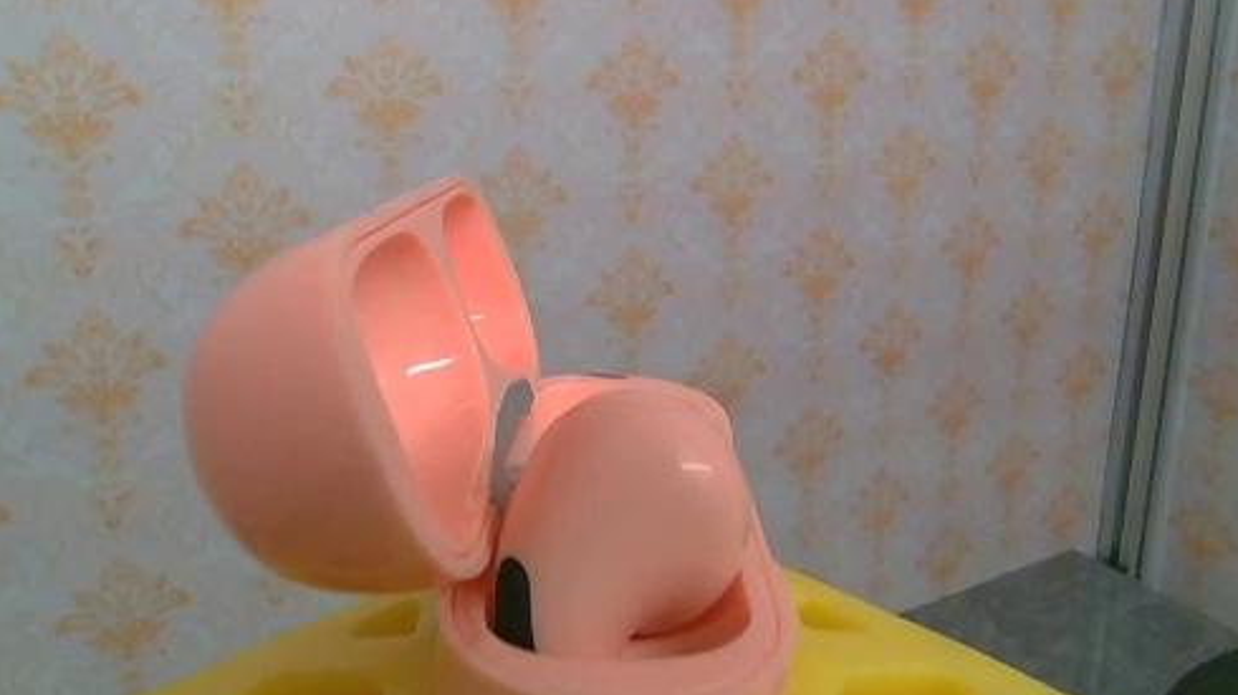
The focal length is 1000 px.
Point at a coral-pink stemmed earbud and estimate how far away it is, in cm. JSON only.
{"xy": [627, 529], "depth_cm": 6.2}
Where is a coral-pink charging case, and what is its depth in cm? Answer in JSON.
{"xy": [352, 372], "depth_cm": 5.5}
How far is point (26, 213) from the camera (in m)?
0.430
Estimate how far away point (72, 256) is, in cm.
44.2
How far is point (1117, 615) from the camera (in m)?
0.753
